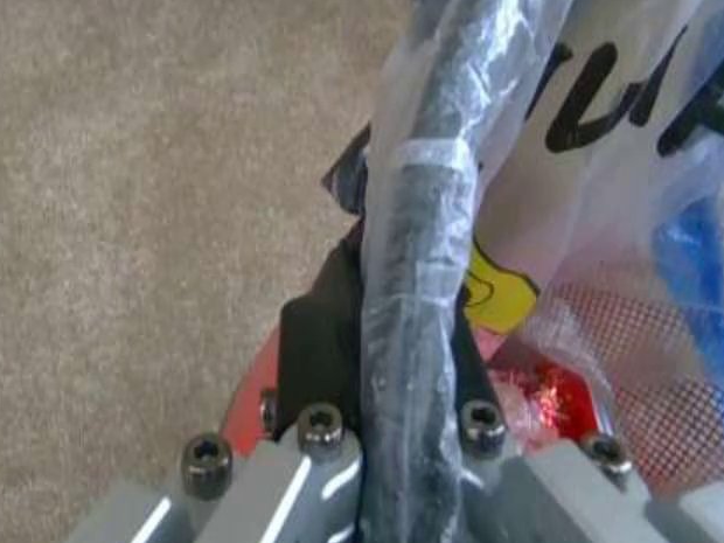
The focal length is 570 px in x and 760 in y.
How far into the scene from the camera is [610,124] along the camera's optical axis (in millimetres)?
165

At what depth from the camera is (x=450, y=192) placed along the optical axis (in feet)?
0.341

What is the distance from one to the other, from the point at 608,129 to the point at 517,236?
1.41 inches

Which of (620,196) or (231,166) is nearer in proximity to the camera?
(620,196)

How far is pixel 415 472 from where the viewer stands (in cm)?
9.4

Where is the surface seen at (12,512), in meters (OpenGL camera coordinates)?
(-0.251, -0.130, -0.386)

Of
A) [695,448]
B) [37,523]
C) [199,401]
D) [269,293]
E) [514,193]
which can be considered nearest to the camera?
[514,193]

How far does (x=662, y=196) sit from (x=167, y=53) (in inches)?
20.67

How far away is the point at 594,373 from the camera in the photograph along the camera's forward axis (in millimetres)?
256

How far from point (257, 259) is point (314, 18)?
275 millimetres

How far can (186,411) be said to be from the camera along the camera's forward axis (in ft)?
1.497

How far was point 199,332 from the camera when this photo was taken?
1.597 feet

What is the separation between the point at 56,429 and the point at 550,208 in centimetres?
38.9

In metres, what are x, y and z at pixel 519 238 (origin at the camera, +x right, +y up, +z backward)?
(0.050, 0.008, -0.189)

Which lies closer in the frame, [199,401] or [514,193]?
[514,193]

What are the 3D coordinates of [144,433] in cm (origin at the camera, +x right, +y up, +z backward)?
(-17.3, -9.6, -43.8)

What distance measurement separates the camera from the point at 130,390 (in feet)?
1.467

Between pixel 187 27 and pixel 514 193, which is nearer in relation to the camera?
pixel 514 193

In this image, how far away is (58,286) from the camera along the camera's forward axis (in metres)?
0.461

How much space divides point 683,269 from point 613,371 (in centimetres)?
4.4

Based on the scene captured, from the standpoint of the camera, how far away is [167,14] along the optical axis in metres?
0.619

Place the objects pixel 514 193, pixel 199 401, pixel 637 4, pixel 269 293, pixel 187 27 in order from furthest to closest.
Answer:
1. pixel 187 27
2. pixel 269 293
3. pixel 199 401
4. pixel 514 193
5. pixel 637 4

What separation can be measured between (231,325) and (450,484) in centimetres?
42.7
